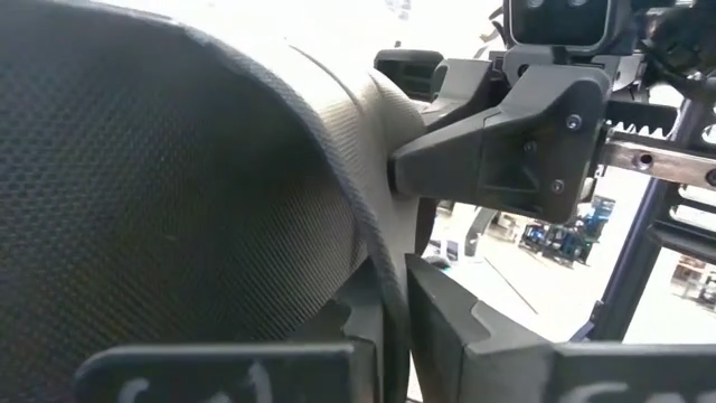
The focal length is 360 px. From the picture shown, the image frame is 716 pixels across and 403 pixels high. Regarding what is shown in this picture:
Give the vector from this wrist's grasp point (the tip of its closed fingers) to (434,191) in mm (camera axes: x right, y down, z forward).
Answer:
(17, -24, 27)

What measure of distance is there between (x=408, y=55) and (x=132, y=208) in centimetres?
15.2

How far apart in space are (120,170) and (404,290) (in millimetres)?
74

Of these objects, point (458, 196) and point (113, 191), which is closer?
point (113, 191)

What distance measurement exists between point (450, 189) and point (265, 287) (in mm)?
76

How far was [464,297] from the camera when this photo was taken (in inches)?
2.96

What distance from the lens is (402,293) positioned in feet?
0.270

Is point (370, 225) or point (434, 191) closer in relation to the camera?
point (370, 225)

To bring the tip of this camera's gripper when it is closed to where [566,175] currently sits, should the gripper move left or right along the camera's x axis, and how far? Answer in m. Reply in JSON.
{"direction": "right", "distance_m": 0.067}

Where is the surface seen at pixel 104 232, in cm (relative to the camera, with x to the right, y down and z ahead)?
(-6.2, 0.7, 8.6)

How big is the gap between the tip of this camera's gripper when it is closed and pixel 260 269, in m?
0.043

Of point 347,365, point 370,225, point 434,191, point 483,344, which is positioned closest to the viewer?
point 347,365

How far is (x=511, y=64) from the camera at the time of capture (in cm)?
16.2

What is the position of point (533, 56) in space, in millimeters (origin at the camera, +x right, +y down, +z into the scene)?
(75, -65, 157)

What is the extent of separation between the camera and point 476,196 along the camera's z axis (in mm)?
145

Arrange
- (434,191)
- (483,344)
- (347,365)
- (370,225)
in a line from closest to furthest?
(347,365)
(483,344)
(370,225)
(434,191)

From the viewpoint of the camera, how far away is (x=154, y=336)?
96mm

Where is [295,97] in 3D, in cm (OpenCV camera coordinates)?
(-1.3, -2.1, 7.2)

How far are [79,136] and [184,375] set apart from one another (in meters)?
0.072

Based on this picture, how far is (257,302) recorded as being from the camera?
11.6cm

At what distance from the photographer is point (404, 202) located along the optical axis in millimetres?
133

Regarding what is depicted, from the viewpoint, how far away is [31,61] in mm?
72

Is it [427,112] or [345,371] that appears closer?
[345,371]

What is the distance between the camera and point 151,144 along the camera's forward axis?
90 mm

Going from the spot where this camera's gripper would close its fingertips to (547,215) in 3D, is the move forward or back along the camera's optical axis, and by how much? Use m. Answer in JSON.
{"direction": "forward", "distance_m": 0.033}

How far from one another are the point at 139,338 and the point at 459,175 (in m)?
0.115

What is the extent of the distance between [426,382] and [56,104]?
9.8 cm
